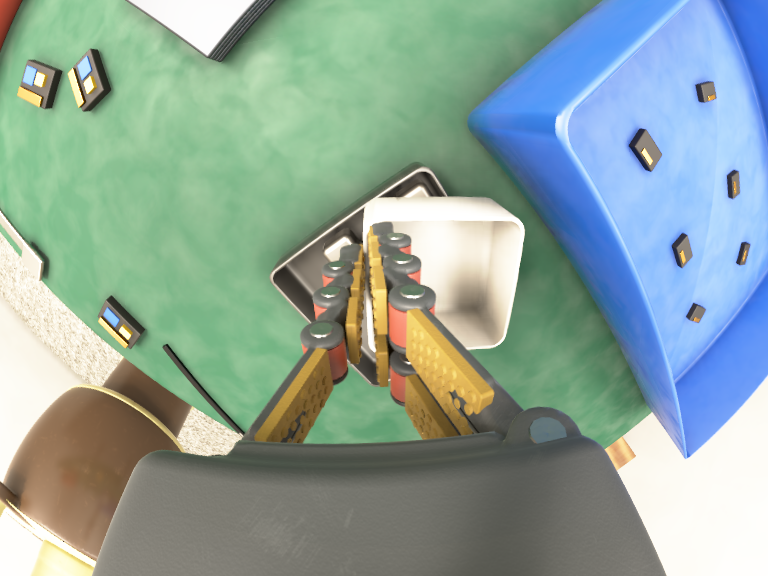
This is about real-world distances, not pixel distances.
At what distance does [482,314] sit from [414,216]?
0.358 feet

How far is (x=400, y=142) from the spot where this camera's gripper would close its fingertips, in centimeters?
11.5

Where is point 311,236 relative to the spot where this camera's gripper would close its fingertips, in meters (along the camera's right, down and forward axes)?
(-0.045, -0.030, 0.067)

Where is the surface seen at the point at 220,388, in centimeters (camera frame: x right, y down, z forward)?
(-18.5, 11.4, 33.0)

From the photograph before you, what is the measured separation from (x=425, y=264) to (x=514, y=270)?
6.7 centimetres

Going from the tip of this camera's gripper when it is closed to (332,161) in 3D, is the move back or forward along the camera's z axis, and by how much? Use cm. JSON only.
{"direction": "forward", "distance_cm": 6.0}

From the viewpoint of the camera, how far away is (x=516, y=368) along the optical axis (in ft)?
1.10

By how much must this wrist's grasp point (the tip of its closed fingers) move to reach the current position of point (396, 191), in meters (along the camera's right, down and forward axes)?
(0.018, -0.064, 0.070)

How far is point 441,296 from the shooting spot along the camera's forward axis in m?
0.24

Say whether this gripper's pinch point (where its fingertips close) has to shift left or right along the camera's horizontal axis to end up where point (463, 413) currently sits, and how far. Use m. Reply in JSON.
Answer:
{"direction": "right", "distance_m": 0.027}

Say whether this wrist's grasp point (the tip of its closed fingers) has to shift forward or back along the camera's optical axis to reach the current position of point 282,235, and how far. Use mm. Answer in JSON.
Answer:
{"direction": "forward", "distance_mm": 85}

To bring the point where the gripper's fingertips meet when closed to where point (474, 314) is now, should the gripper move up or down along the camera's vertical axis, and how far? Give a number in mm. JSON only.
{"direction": "down", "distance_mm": 28}

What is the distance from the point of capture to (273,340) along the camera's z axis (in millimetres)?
301

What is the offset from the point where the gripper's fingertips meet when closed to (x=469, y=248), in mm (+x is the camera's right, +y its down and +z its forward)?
(69, -20, 57)

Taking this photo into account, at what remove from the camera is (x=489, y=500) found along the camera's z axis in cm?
3.9

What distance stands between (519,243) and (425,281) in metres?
0.08

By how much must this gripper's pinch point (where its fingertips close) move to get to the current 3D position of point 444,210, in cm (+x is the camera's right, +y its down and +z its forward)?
(4.2, -3.4, 0.7)

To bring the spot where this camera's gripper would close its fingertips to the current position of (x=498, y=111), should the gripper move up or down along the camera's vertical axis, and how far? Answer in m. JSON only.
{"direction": "up", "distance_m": 0.092}

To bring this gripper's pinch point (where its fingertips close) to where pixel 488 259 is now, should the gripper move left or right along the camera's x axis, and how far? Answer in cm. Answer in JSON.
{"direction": "right", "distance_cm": 8.3}

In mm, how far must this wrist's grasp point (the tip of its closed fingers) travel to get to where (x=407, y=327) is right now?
76
